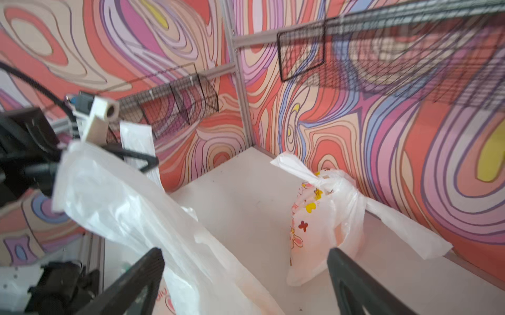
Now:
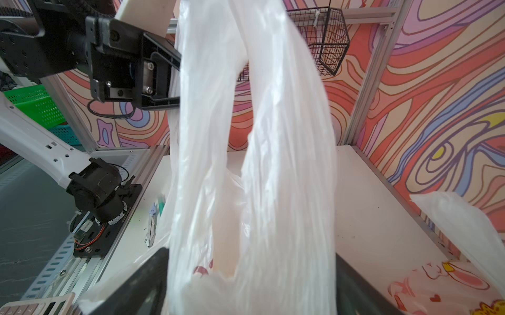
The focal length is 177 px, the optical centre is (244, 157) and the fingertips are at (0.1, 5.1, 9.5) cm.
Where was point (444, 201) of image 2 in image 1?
[281, 157]
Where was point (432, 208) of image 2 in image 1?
[279, 163]
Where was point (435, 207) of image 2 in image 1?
[280, 162]
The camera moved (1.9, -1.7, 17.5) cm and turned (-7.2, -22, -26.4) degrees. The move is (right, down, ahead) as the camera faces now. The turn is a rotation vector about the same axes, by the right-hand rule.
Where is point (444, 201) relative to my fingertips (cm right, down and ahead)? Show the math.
Same point in image 1: (281, 157)
Lens distortion: small
Without the rotation = (281, 157) rotated by (7.2, 22, 26.4) degrees = (361, 170)
Disparity in x = 361 − 444 = -83 px
Pixels from centre = 361 − 244 = 117 px
Depth = (focal length × move right − pixels from centre × move ahead) ÷ disparity = (177 × 1.9 − 117 × 17.5) ÷ (-83) = (336.3 − 2047.5) ÷ (-83) = -1711.2 ÷ (-83) = 20.6 cm
Right of the camera ≈ 23.4 cm
Down from the camera ≈ 4.8 cm
From the fingertips = (right, down, depth) − fingertips = (23.4, 4.8, 20.6) − (0.1, 5.1, 9.5) = (23.3, -0.3, 11.1) cm
Would the fingertips close on that exact spot? no
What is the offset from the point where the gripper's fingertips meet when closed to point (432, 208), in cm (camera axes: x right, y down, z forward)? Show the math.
Same point in image 1: (279, 163)
Lens distortion: small
Without the rotation = (279, 163) rotated by (7.2, 22, 26.4) degrees = (354, 175)
Disparity in x = 354 − 432 = -78 px
Pixels from centre = 354 − 244 = 110 px
Depth = (focal length × move right − pixels from centre × move ahead) ÷ disparity = (177 × 1.9 − 110 × 17.5) ÷ (-78) = (336.3 − 1925) ÷ (-78) = -1588.7 ÷ (-78) = 20.4 cm
Right of the camera ≈ 21.9 cm
Down from the camera ≈ 5.5 cm
From the fingertips = (right, down, depth) − fingertips = (21.9, 5.5, 20.4) − (0.1, 5.1, 9.5) = (21.8, 0.4, 10.9) cm
Would the fingertips close on that exact spot? no
